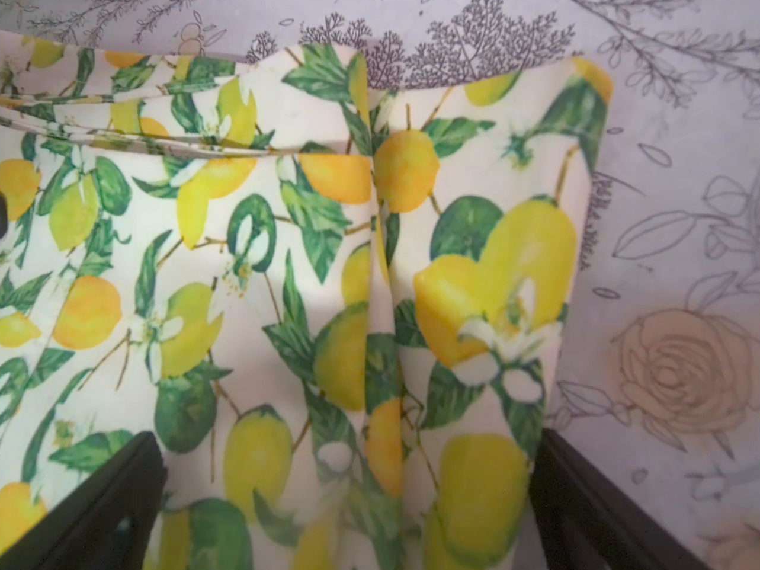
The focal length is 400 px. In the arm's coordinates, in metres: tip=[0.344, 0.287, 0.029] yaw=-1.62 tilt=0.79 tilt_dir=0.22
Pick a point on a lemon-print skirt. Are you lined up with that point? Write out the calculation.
Lemon-print skirt: pixel (274, 278)
Where the gripper would land if lowered straight down: (346, 458)
Offset right in the image ≈ -0.021 m
Offset up in the image ≈ 0.041 m
Image right, in the arm's axes = (cos(yaw), sin(yaw)) = (cos(-1.62), sin(-1.62)) = (-0.049, -0.999)
Image up, in the arm's axes = (-sin(yaw), cos(yaw)) = (0.999, -0.049)
Move = offset right × image right + offset up × image up = -0.021 × (-0.049, -0.999) + 0.041 × (0.999, -0.049) = (0.042, 0.019) m
Goal = tip + move = (0.344, 0.287) + (0.042, 0.019) = (0.386, 0.306) m
Length of the move = √(0.042² + 0.019²) = 0.046 m
Lined up (within 0.02 m)? 0.046 ≥ 0.02, so no
